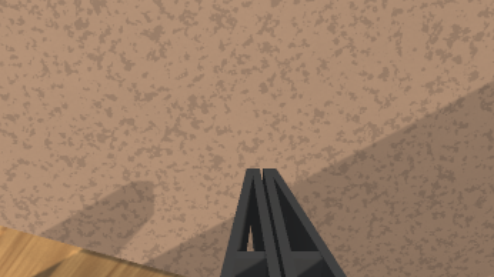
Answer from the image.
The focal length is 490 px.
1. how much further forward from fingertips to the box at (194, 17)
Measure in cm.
3.3 centimeters.
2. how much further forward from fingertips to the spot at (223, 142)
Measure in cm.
3.4 centimeters.
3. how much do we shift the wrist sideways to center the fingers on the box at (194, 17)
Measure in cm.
Left 1.4 centimeters.
